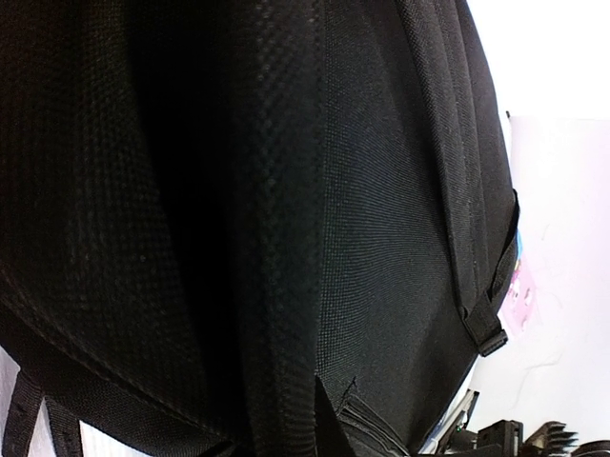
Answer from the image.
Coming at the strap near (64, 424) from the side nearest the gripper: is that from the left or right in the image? Right.
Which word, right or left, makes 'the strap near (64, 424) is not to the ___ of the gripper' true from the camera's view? Right.
